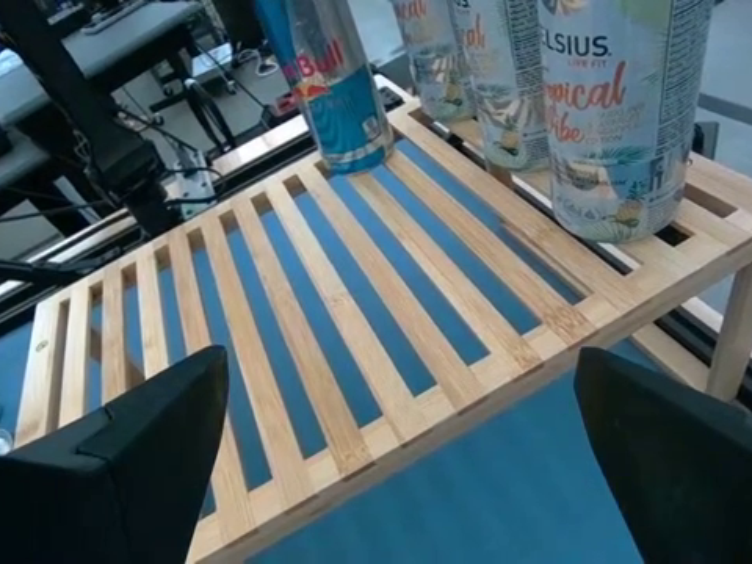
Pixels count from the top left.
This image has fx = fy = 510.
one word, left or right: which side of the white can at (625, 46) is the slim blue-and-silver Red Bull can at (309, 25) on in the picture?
Left.

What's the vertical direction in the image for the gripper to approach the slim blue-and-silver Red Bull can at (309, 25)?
Up.

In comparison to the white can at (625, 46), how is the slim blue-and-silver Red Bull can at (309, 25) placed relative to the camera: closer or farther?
Farther.

